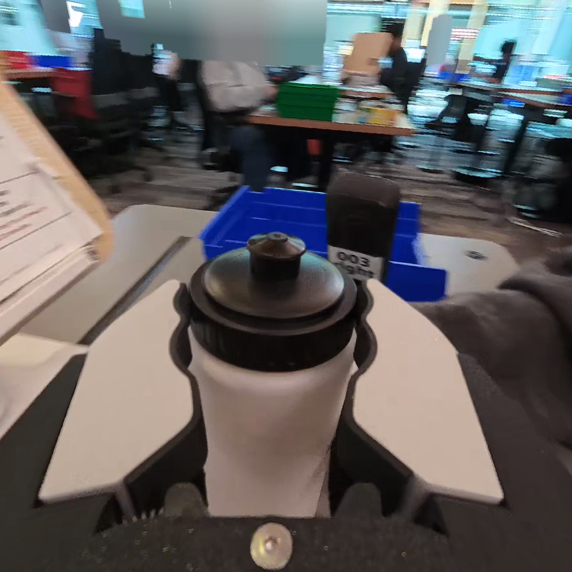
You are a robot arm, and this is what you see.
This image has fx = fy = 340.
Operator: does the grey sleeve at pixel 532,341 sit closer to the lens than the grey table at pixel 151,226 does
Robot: Yes.
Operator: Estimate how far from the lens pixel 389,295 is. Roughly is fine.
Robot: 4 inches.
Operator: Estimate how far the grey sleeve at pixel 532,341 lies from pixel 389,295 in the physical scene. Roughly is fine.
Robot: 12 inches.
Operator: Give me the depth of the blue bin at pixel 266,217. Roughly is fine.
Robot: 23 inches.
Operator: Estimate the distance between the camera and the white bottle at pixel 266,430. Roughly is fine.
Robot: 5 inches.
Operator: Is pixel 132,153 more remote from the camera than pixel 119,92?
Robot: Yes.
